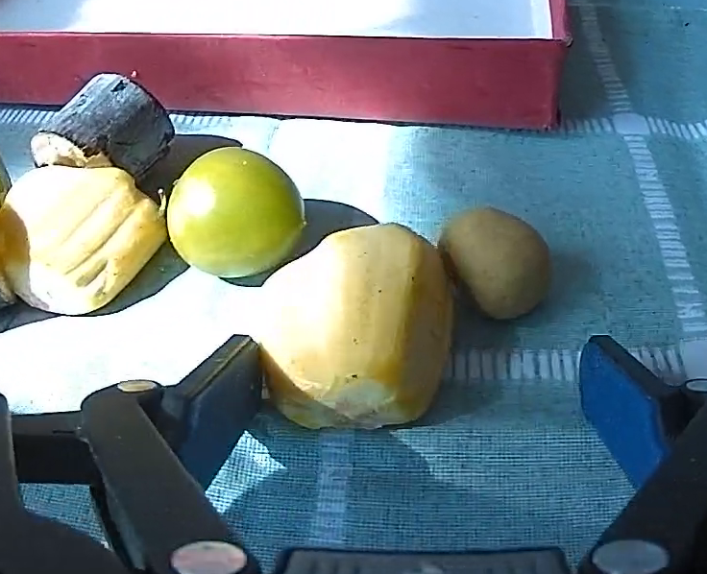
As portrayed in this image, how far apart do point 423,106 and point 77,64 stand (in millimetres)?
127

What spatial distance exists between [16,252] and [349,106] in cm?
12.1

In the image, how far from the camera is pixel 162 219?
199mm

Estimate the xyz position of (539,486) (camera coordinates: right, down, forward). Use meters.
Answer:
(0.039, 0.044, 0.149)

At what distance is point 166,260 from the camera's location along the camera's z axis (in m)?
0.20

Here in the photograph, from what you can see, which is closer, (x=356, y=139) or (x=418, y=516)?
(x=418, y=516)

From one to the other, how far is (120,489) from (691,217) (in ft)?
0.63

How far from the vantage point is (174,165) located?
0.23 meters

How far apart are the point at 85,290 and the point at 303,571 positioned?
142 millimetres

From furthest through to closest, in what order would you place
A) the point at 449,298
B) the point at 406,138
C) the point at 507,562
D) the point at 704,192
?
1. the point at 406,138
2. the point at 704,192
3. the point at 449,298
4. the point at 507,562

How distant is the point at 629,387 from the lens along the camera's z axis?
11.0 cm

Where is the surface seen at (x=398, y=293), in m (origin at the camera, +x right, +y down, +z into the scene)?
(0.010, 0.001, 0.156)

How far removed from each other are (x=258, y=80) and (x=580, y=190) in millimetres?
113

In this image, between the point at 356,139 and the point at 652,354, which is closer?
the point at 652,354

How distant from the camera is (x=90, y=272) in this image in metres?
0.18

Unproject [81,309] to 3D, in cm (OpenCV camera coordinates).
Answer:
(-7.3, 0.8, 18.5)

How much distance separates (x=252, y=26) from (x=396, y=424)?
0.21 m

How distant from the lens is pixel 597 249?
0.654ft

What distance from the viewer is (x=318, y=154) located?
0.24m

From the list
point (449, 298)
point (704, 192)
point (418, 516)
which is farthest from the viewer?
point (704, 192)

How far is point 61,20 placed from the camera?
12.25 inches

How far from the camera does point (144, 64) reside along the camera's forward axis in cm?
23.6

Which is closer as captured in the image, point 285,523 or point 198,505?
point 198,505
